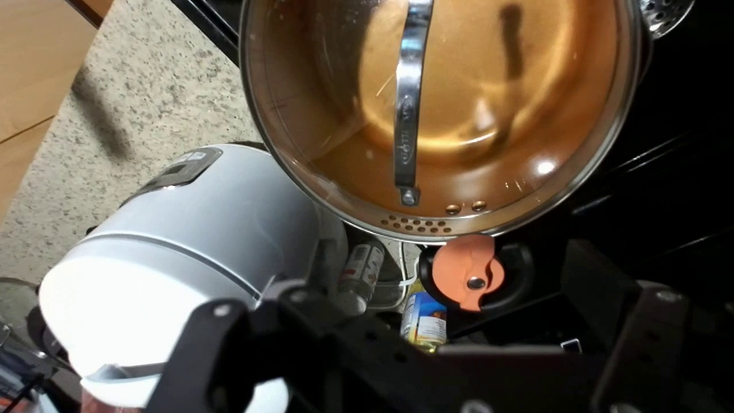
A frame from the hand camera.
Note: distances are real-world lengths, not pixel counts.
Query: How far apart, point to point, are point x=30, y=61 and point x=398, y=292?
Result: Roughly 1209 millimetres.
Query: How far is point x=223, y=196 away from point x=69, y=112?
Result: Roughly 324 millimetres.
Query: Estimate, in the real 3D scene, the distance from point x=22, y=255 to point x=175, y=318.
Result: Roughly 674 millimetres.
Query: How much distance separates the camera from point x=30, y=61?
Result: Roughly 1139 millimetres.
